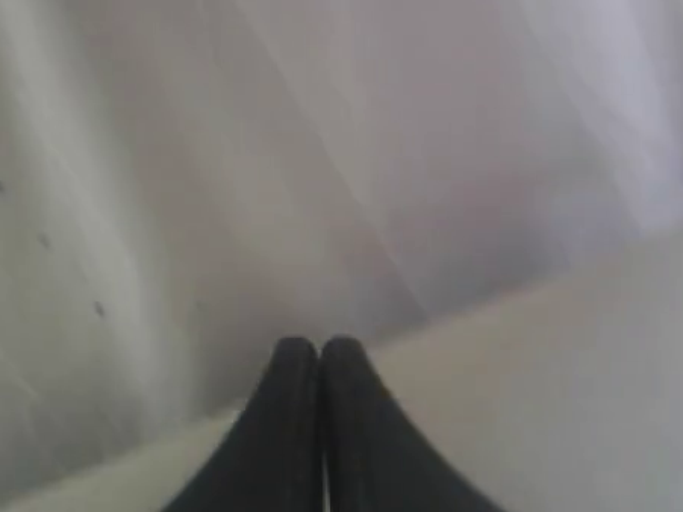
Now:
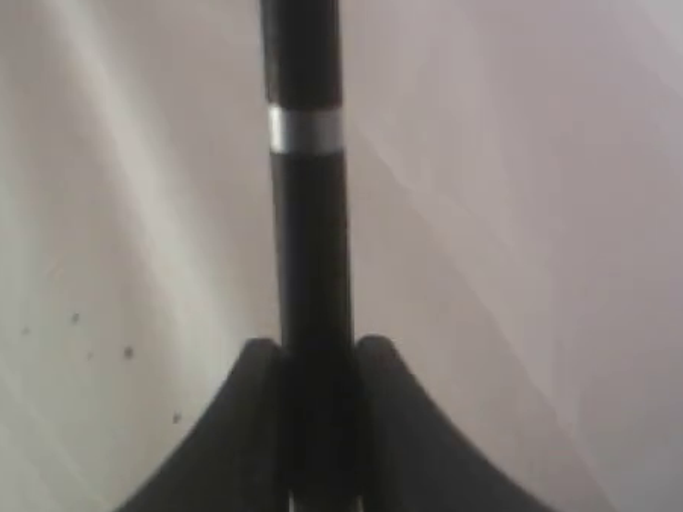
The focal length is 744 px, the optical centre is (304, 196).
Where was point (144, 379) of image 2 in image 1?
[9, 211]
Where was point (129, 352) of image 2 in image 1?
out of view
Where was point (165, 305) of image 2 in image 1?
[29, 144]
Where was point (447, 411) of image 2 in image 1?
[282, 230]
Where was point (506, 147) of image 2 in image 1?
[340, 12]
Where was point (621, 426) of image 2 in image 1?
[413, 236]
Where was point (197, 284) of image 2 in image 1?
[61, 125]
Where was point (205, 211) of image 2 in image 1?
[68, 57]
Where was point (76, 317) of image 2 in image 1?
out of view
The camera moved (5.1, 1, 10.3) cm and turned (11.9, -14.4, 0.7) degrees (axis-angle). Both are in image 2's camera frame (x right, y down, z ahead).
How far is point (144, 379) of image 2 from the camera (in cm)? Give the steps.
In image 1: (9, 211)
Lens distortion: small
With the camera's turn undone = (9, 211) rotated by (-11.9, 14.4, -0.7) degrees = (207, 366)
Disparity in x = 207 - 144 = 63 px
Pixels from centre = 207 - 304 = -97 px
Depth = (focal length × move right - pixels from centre × move ahead) / disparity = (744 × 5.1 - (-97) × 10.3) / 63 = (3794.4 - (-999.1)) / 63 = 4793.5 / 63 = 76.1 cm
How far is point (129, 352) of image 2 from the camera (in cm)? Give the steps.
In image 1: out of view, so can't triangulate
Estimated depth ≈ 74.6 cm
